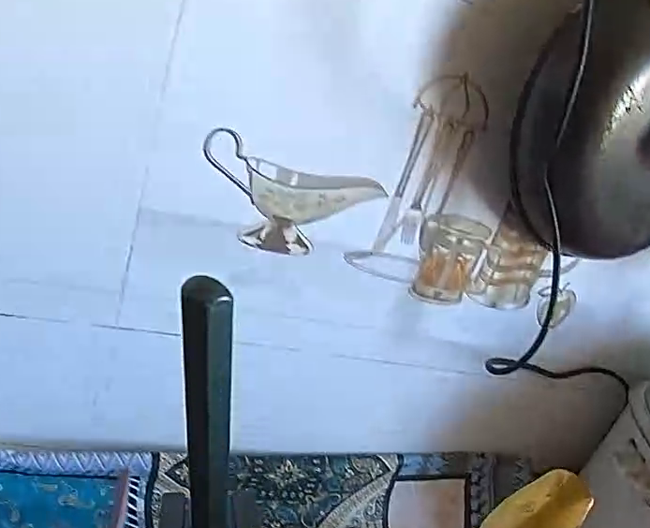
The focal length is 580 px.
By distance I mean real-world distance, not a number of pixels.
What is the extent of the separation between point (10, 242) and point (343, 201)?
23.3cm

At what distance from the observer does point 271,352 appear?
45.3 centimetres

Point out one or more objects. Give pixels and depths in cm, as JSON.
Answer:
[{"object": "spoon", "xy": [535, 521], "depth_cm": 17.6}, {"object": "dark green chopstick", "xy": [209, 418], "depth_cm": 9.0}, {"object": "black pan", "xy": [614, 128], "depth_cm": 35.7}]

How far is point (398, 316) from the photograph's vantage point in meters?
0.47

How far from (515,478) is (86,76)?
56.7cm

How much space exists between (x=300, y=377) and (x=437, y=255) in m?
0.15

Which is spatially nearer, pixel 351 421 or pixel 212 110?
pixel 212 110

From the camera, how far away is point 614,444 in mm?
549

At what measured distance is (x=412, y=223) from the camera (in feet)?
1.44

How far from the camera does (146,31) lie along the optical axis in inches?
12.59

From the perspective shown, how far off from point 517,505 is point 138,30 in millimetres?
317

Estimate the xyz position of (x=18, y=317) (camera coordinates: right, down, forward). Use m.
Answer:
(-0.220, 0.034, 0.372)

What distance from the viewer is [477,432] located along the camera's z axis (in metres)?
0.58

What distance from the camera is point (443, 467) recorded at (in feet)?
1.88

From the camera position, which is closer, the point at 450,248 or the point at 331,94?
the point at 331,94

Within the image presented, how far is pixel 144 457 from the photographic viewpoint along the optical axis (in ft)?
1.44

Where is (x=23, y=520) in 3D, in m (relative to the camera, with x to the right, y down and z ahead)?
(-0.246, 0.209, 0.395)

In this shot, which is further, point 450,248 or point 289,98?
point 450,248
